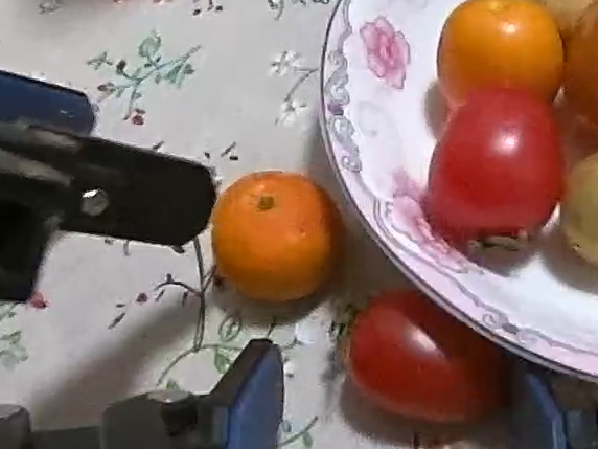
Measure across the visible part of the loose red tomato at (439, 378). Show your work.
Real size ≈ 3.4 cm
Edge pixels: (354, 320), (490, 414)
Size in pixels = √((490 - 354)² + (414 - 320)²) = 165 px
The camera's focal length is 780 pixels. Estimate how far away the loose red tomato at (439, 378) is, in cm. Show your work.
Depth = focal length · real size / size in pixels = 780 · 3.4 / 165 = 16.1 cm
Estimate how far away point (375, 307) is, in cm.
15.9
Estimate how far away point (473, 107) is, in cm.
17.1
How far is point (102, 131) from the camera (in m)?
0.236
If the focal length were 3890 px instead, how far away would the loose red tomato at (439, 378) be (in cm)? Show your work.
Depth = focal length · real size / size in pixels = 3890 · 3.4 / 165 = 80.2 cm
